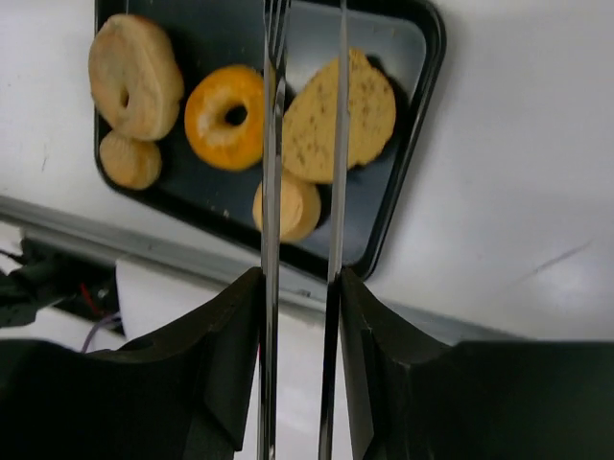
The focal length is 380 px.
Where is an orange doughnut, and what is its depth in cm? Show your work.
Position in the image: (231, 148)
Endpoints: (224, 68), (224, 169)
Size in pixels = 169 - 68 = 101 px
Actual size ≈ 8.5 cm
Depth = focal length * actual size / size in pixels = 380 * 8.5 / 101 = 32.0 cm
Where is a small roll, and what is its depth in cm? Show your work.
Position in the image: (130, 162)
Endpoints: (98, 153), (160, 171)
Size in pixels = sqrt((160 - 98)^2 + (171 - 153)^2) = 65 px
Actual size ≈ 6.9 cm
Depth = focal length * actual size / size in pixels = 380 * 6.9 / 65 = 40.3 cm
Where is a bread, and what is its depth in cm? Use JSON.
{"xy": [135, 76], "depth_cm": 33.6}
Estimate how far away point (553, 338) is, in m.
0.296
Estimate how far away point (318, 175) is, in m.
0.315
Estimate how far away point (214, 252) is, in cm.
42.1
